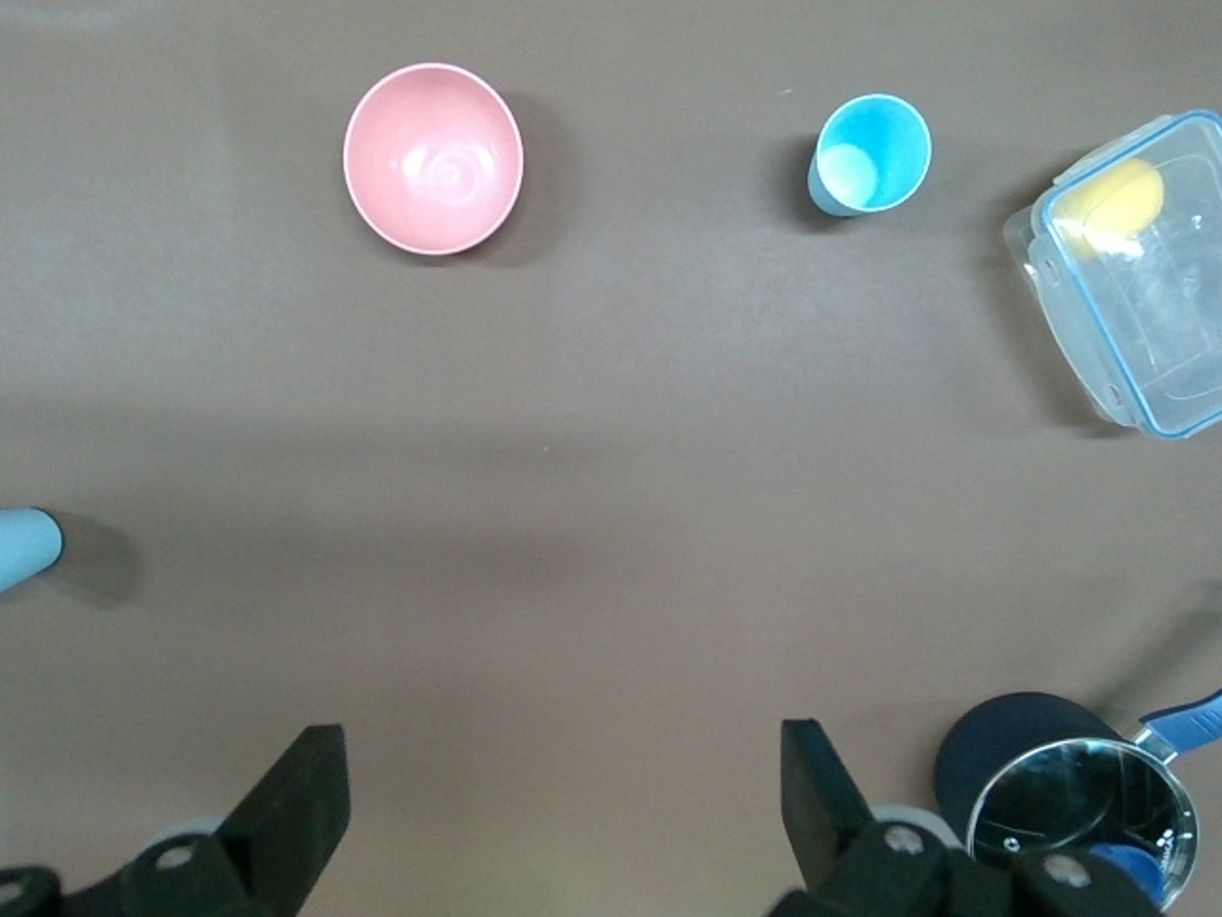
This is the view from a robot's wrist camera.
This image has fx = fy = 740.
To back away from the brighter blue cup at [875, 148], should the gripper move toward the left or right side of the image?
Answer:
left
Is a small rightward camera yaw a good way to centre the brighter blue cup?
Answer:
yes
